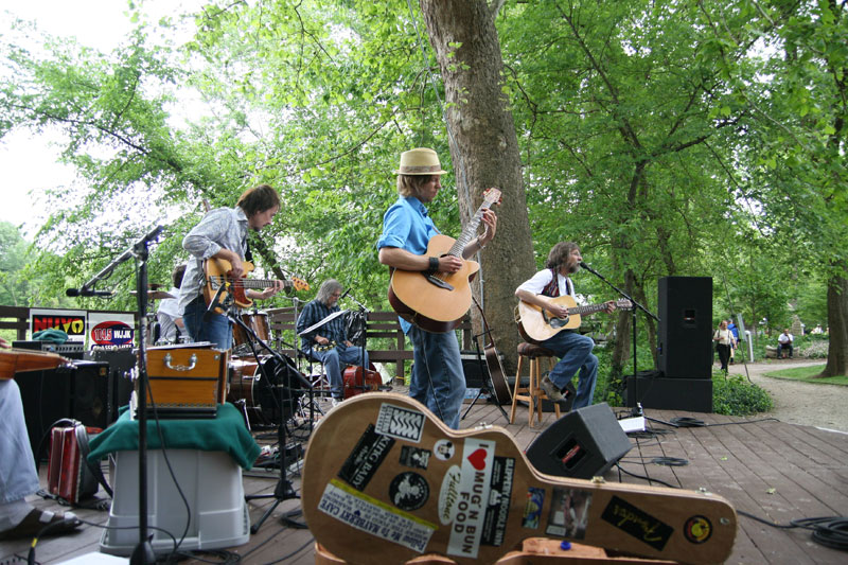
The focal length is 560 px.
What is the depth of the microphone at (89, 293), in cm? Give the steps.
Edge pixels: (65, 292), (112, 292)
Physical size parallel to the image plane ≈ 18.8 cm
Size in the image = 112 - 65 = 47 px
Depth = focal length · physical size / size in the image = 560 · 18.8 / 47 = 224.0 cm
